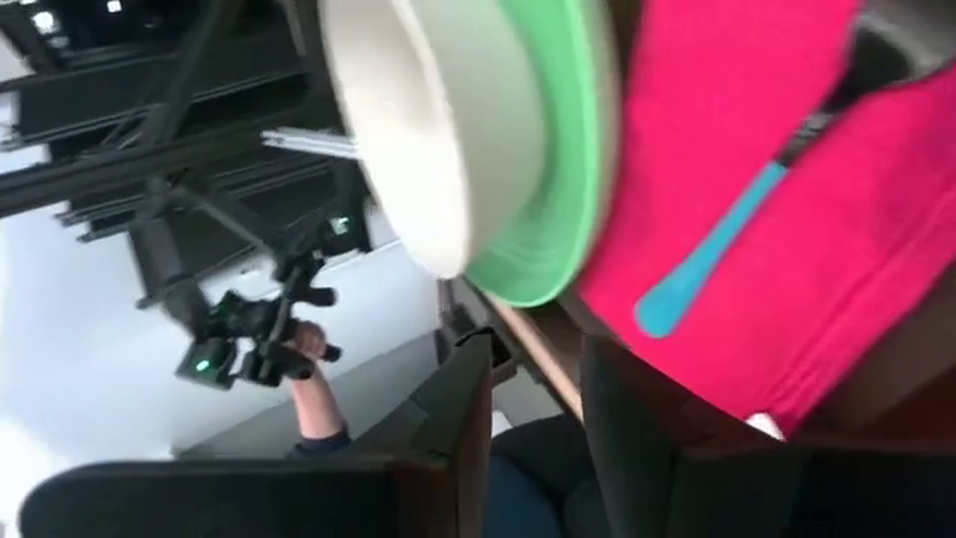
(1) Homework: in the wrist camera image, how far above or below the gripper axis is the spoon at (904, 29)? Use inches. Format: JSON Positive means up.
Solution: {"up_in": 2.7}
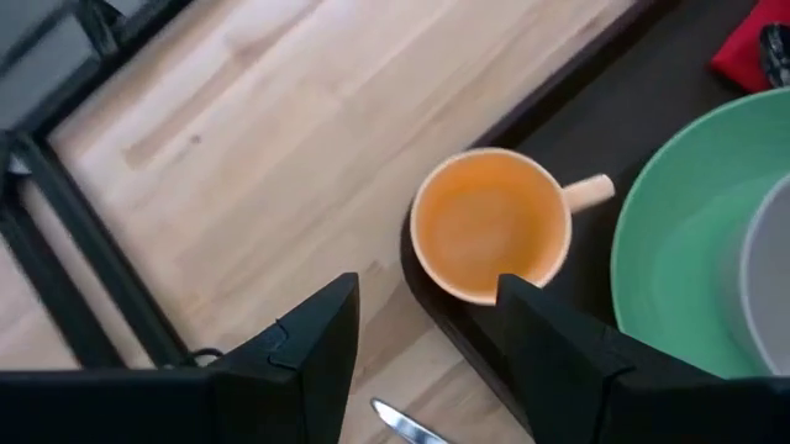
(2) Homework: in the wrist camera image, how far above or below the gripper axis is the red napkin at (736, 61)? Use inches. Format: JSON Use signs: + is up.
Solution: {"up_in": 2.7}
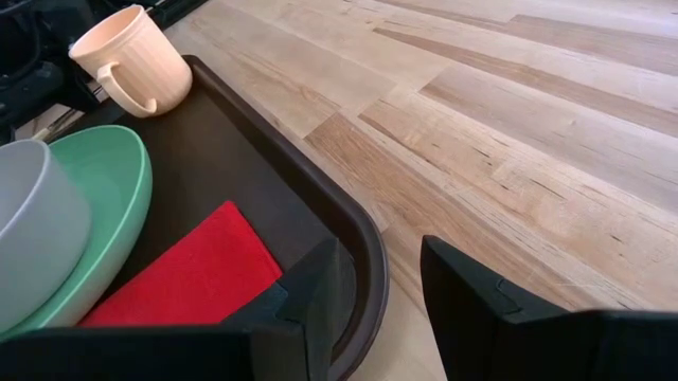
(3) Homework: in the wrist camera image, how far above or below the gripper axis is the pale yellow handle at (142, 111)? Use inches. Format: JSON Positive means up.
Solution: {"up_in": 0.3}
